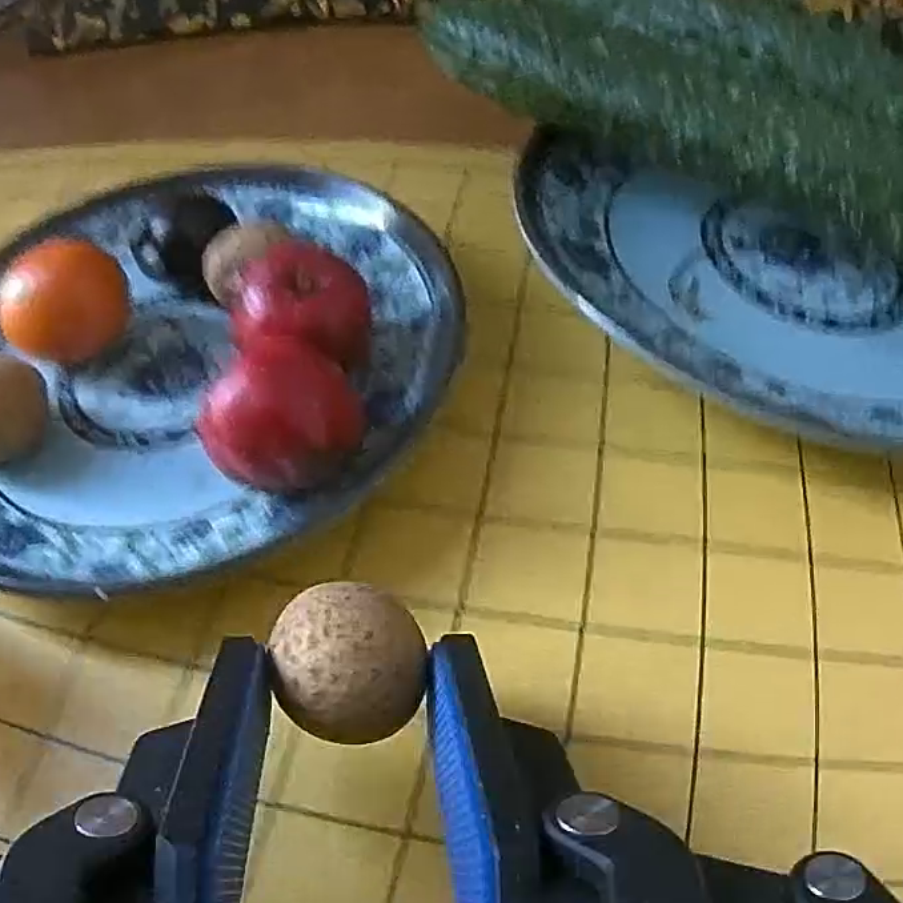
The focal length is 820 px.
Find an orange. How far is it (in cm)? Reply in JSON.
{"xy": [65, 291], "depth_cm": 18.6}
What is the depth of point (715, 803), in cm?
12.2
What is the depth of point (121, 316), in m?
0.196
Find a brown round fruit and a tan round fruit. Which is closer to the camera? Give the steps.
Brown round fruit: at (243, 243), depth ≈ 19.6 cm
Tan round fruit: at (346, 646), depth ≈ 11.4 cm
Compare the depths: 11.4 < 19.6
Answer: tan round fruit
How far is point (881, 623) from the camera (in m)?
0.137
